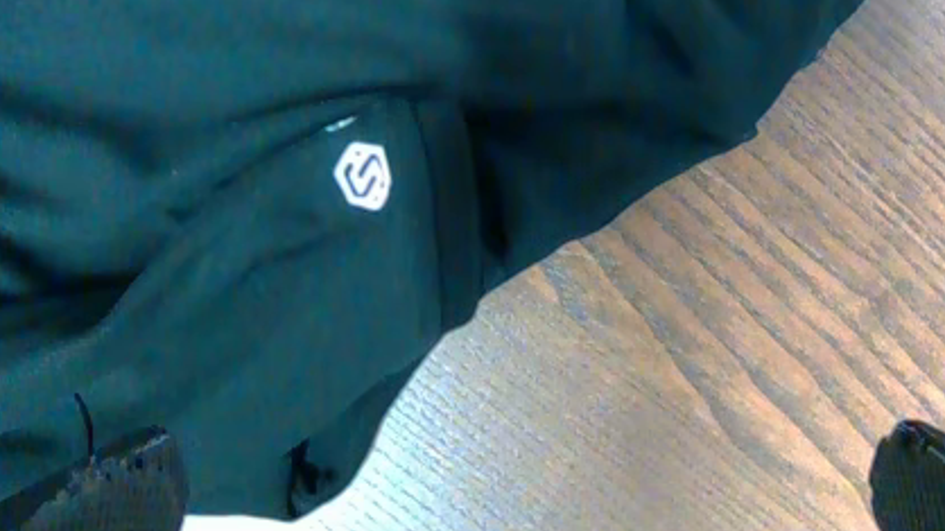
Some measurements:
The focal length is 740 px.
The in-plane displacement between the gripper axis and the dark garment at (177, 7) amounts to eleven centimetres to the left and three centimetres up.
Seen from the wrist camera, the small white logo is offset from the fingertips by five centimetres to the left.
Ignoring sideways offset, the dark garment is ahead of the fingertips along the tool axis by sixteen centimetres.
The gripper's remaining advance to be level with the small white logo is twelve centimetres.
